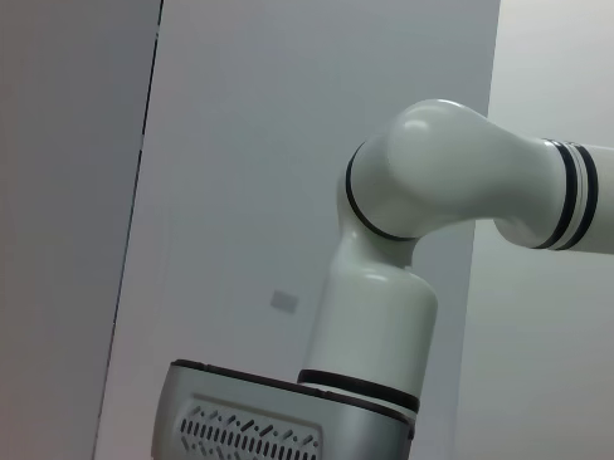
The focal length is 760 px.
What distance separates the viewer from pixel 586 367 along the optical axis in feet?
8.029

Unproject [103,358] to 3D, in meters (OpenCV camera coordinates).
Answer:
(-0.234, 0.149, 0.887)

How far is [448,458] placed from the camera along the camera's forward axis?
0.815 meters

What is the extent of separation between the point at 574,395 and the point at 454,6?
1.891 meters

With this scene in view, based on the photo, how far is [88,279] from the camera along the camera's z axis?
83.4cm

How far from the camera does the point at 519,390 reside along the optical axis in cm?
247.7

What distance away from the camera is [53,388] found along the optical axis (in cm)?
78.6

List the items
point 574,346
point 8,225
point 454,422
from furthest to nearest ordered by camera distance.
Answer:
point 574,346, point 454,422, point 8,225

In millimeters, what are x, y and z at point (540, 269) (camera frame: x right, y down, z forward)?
(753, 128, 2484)

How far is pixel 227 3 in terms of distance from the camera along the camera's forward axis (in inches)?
36.25

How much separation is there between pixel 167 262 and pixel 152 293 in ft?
0.134

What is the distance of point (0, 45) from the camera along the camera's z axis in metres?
0.650

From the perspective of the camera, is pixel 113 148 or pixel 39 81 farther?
pixel 113 148

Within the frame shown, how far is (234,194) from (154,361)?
8.48 inches

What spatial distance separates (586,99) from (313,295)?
1.681m

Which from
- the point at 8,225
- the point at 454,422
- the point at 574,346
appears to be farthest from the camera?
the point at 574,346

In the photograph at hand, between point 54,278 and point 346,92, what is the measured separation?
38.0 cm

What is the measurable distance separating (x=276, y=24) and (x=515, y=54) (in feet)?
5.171

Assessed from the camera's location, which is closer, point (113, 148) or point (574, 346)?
point (113, 148)

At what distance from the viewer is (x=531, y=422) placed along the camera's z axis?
247.1 cm

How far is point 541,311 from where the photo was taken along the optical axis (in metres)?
2.473

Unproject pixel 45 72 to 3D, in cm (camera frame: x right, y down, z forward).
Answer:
(-24.2, -14.7, 71.6)

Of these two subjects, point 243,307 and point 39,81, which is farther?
point 243,307
